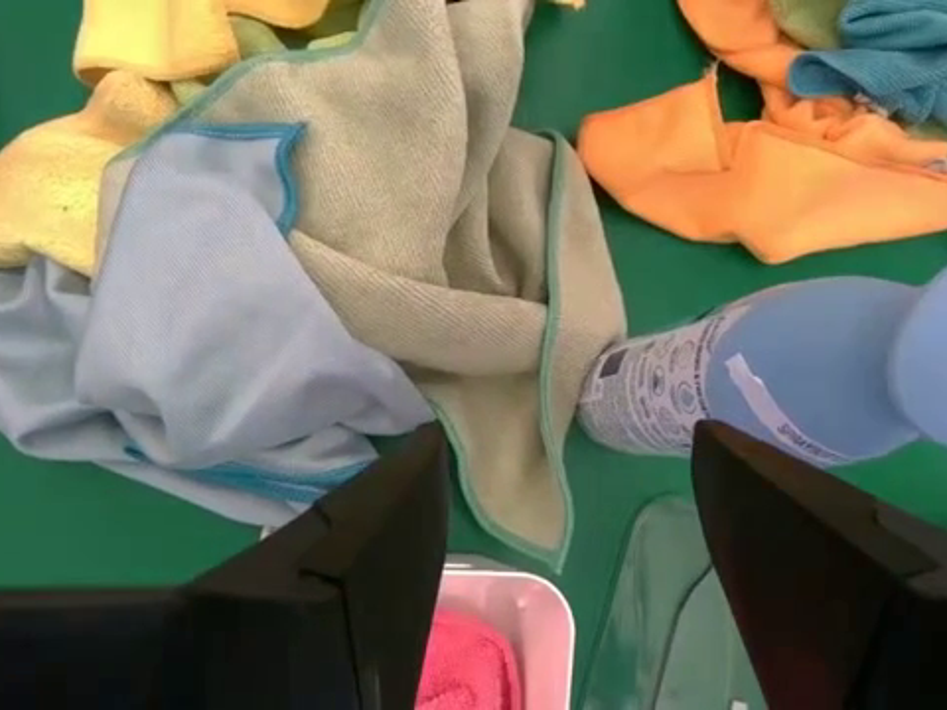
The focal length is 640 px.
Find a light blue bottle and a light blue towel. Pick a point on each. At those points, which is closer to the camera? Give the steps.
Light blue bottle: at (849, 365), depth ≈ 16.1 cm
Light blue towel: at (928, 50), depth ≈ 34.9 cm
Comparison: 16.1 < 34.9
Closer: light blue bottle
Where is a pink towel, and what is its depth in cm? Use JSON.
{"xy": [472, 681], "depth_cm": 29.7}
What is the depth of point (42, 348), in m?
0.288
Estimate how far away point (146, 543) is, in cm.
30.4
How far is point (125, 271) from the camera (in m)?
0.236
